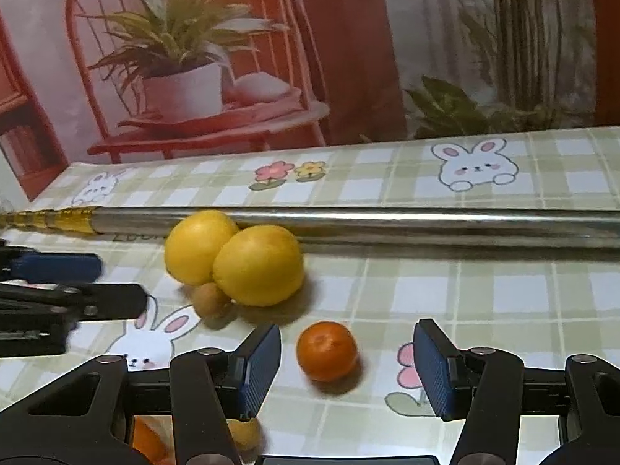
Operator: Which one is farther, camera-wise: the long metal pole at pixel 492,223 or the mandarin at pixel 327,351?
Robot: The long metal pole
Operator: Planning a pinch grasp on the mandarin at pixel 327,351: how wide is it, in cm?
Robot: Approximately 3.5 cm
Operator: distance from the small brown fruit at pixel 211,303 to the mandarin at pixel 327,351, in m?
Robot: Approximately 0.102 m
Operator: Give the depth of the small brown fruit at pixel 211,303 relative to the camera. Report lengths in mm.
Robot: Approximately 307 mm
